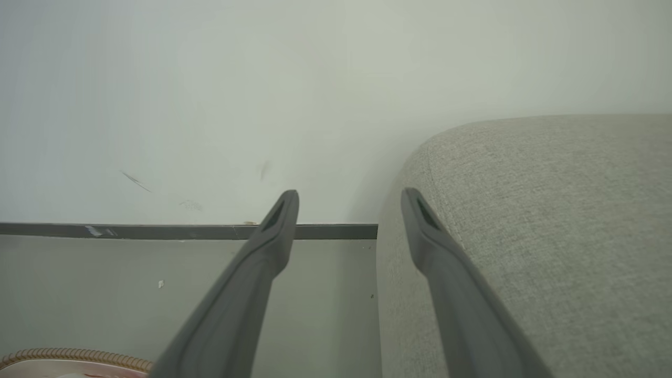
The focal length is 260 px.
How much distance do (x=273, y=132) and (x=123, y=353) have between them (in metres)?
0.427

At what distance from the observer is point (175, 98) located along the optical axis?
0.348 meters

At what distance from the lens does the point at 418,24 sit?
26.7 cm

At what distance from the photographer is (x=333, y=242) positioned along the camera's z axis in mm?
518

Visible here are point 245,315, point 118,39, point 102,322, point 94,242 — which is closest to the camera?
point 245,315

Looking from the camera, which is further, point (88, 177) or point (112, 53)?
point (88, 177)

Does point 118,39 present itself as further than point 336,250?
No

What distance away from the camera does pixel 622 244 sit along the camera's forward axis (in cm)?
10.2

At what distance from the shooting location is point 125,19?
0.285 meters

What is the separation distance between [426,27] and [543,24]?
11.7 cm

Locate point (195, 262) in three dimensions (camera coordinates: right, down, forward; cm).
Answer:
(-28.4, 15.4, 51.4)

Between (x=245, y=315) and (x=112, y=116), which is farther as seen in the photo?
(x=112, y=116)

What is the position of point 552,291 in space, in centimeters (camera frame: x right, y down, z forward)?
(8.3, 4.1, 9.8)

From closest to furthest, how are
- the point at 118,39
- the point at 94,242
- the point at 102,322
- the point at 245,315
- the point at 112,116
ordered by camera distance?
the point at 245,315 < the point at 118,39 < the point at 112,116 < the point at 102,322 < the point at 94,242

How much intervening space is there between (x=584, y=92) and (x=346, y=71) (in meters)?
0.281

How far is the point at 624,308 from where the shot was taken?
0.282ft

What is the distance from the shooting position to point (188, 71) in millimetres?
321

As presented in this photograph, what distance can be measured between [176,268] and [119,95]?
0.331m

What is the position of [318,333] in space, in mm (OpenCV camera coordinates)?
(-28, 228, 398)

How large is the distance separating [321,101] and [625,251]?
0.304 metres

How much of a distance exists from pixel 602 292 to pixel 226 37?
0.366 meters

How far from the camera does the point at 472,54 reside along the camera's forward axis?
11.09 inches

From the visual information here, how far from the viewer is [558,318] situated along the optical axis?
91 millimetres
